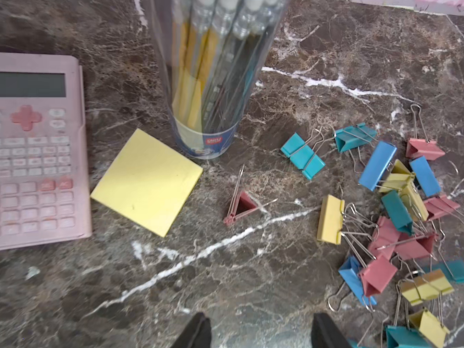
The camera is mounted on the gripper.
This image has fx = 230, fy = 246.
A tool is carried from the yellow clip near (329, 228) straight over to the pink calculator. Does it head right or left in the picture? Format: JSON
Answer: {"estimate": "left"}
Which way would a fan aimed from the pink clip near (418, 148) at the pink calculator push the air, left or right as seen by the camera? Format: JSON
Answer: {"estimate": "left"}
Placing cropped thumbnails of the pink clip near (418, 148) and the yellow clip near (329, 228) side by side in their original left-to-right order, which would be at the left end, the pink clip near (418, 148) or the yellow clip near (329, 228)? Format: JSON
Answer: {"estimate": "the yellow clip"}
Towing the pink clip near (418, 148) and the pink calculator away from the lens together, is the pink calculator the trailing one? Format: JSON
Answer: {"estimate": "yes"}
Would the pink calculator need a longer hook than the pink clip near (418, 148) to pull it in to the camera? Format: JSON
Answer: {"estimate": "no"}
